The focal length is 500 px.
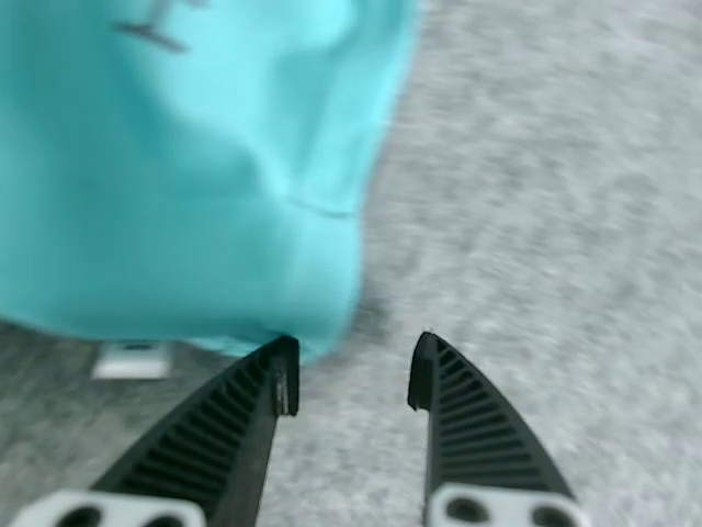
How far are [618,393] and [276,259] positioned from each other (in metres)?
0.10

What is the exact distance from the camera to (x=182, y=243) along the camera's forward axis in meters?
0.14

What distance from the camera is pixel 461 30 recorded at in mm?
149

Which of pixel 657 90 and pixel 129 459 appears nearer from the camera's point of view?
pixel 129 459

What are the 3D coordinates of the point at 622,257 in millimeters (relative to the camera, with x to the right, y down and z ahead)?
(81, 0, 145)

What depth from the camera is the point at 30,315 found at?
13.5cm

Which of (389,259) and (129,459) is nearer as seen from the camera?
(129,459)

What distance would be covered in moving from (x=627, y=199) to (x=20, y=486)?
0.628ft

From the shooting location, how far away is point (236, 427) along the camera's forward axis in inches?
3.76

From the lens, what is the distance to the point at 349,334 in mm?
143

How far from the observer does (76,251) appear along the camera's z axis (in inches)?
5.26

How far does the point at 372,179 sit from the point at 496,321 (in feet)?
0.18

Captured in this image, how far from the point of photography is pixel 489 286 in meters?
0.14

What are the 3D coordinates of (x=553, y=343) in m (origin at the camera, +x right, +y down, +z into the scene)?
(0.061, 0.024, 0.144)

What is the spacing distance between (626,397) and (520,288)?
43mm

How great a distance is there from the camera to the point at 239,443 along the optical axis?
0.09m

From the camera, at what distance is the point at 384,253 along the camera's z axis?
144 millimetres

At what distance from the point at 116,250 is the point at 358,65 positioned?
0.09 metres

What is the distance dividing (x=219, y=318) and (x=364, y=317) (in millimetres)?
41

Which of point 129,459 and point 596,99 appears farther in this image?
point 596,99

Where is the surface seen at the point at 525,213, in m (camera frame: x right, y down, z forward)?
(0.053, -0.013, 0.146)
